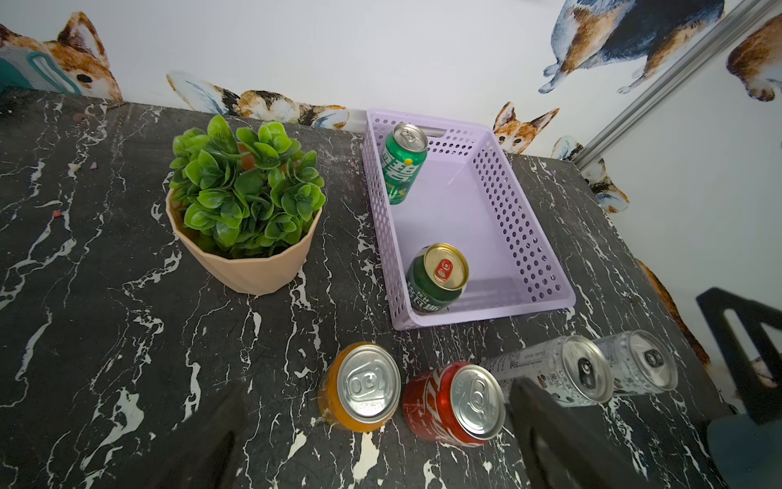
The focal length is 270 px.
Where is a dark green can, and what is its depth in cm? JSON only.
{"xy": [438, 272], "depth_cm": 29.6}
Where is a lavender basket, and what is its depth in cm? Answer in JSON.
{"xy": [465, 208], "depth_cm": 52.0}
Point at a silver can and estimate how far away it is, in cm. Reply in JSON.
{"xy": [636, 353], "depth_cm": 27.6}
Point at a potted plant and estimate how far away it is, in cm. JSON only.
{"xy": [245, 201], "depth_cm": 23.8}
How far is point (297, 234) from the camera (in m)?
0.266
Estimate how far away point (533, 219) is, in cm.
43.9
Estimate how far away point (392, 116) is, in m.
0.463
